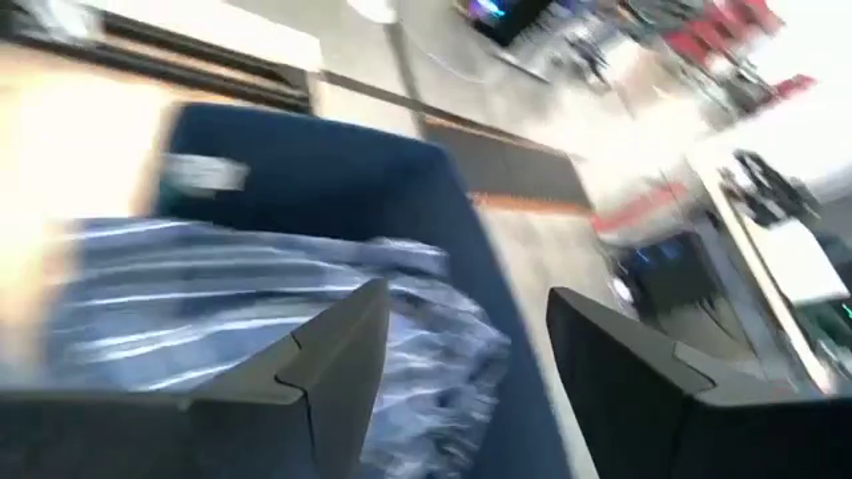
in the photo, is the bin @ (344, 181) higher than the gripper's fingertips Yes.
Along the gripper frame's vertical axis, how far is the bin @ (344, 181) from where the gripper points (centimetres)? Move 3.8 centimetres down.
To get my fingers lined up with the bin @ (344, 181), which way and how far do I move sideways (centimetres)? I'd say 9.2 centimetres to the left.
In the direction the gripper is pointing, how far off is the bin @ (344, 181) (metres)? Approximately 0.318 metres.
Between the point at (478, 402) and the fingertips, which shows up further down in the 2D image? In the 2D image, the point at (478, 402) appears further down.
